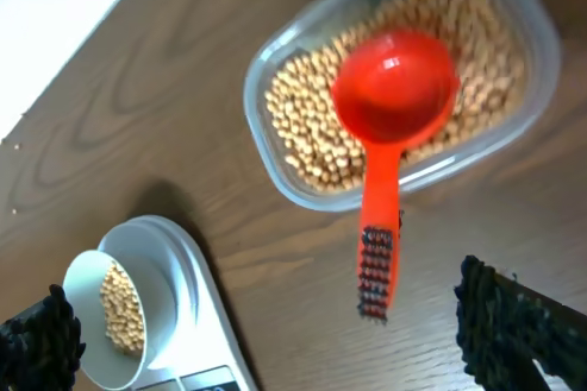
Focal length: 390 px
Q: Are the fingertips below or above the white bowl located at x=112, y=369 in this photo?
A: In the photo, the fingertips are above the white bowl located at x=112, y=369.
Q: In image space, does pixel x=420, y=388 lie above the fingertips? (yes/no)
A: No.
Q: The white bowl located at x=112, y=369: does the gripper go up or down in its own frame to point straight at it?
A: In the tool frame, pointing straight at the white bowl located at x=112, y=369 requires the gripper to move down.
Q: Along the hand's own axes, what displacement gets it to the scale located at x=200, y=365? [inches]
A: The hand-frame displacement from the fingertips to the scale located at x=200, y=365 is 2.0 inches to the left, 9.2 inches down and 6.9 inches forward.
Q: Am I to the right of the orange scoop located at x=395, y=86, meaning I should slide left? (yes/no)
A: no
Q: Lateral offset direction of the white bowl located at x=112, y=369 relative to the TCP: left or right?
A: From what I can see, left.
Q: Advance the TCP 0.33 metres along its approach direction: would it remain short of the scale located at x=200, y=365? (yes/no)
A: no
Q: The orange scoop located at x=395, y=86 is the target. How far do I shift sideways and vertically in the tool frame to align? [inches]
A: It's 3.2 inches to the right and 1.0 inches up in the gripper's frame.
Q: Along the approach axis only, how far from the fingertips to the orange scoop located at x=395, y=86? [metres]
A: That'd be 0.152 metres.
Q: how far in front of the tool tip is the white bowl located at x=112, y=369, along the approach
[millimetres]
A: 170 millimetres or so.
